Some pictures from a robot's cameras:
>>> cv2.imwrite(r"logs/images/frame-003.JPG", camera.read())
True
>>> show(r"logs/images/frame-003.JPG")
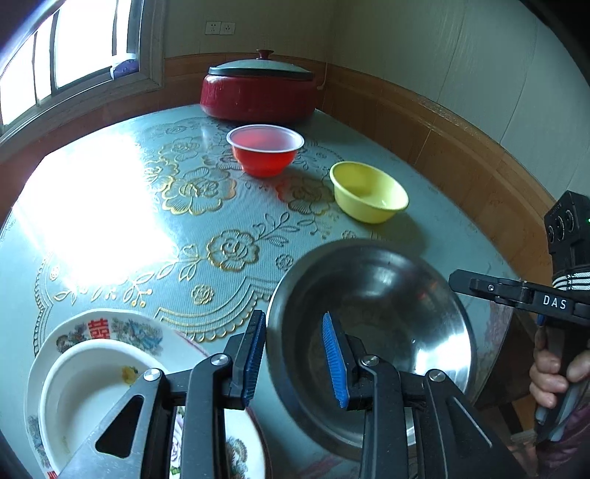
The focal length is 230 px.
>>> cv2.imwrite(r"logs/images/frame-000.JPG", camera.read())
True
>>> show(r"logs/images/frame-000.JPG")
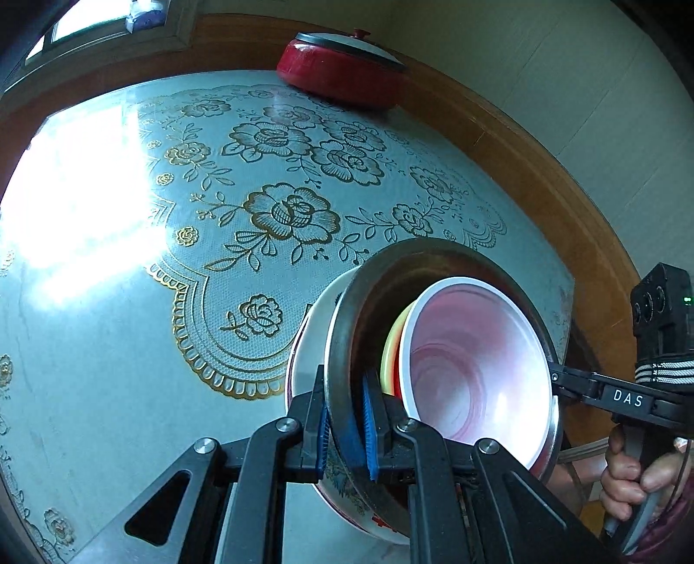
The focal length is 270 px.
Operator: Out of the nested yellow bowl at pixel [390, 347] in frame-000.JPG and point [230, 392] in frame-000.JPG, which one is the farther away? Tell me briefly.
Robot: That's point [230, 392] in frame-000.JPG.
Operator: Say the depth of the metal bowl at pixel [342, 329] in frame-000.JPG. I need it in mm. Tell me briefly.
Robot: Its depth is about 121 mm.
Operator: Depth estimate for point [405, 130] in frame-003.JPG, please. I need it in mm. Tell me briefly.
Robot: Roughly 1028 mm from the viewpoint.
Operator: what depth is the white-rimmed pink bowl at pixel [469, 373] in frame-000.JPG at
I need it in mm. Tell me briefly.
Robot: Approximately 171 mm.
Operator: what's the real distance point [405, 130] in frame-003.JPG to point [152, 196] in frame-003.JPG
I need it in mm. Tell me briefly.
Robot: They're about 1292 mm apart.
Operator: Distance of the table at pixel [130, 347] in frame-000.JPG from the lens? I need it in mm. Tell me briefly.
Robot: The depth is 141 mm.
